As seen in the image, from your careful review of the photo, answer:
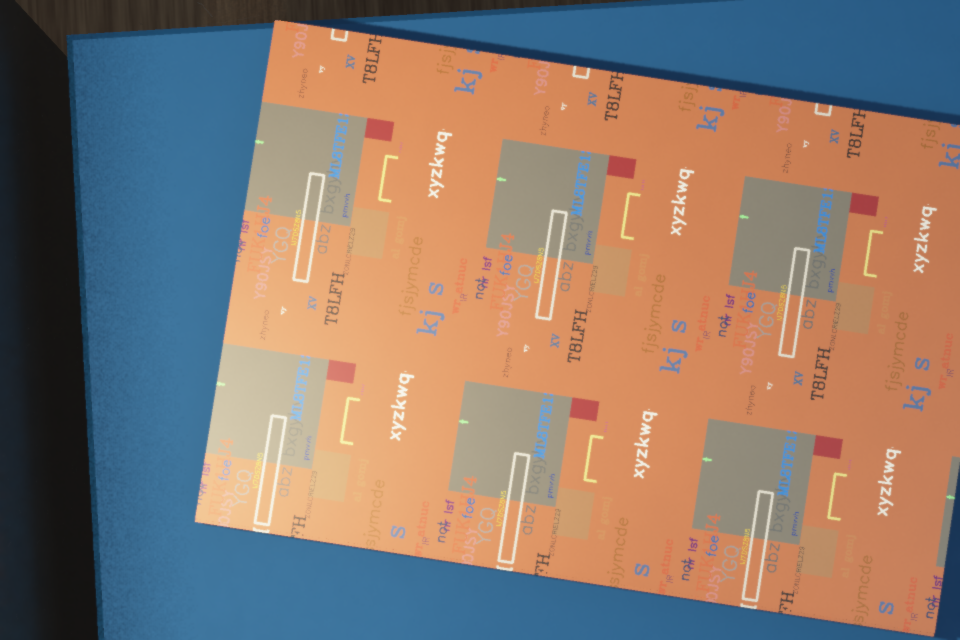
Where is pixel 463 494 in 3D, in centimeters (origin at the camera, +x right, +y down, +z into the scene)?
(-0.5, 5.1, 94.3)

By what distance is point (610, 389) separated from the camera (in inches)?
37.20

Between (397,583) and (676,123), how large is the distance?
0.520ft

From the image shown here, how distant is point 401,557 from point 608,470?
67 mm

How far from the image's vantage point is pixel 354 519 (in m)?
0.943

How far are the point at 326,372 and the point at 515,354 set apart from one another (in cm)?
5.6

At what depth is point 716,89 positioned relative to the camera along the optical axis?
3.116 feet

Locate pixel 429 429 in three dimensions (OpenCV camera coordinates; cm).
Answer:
(-1.5, 3.2, 94.4)

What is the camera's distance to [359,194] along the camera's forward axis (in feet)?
3.111

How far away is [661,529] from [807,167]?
114 millimetres

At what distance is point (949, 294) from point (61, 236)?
0.940 ft

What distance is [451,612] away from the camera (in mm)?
954

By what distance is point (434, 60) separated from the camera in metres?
0.950

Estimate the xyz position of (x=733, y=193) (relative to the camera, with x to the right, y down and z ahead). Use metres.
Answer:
(0.074, -0.037, 0.948)

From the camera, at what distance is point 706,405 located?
0.945 m

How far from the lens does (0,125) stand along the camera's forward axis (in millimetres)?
912

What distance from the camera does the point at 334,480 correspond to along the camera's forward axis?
0.943 metres

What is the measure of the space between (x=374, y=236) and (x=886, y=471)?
0.540 feet
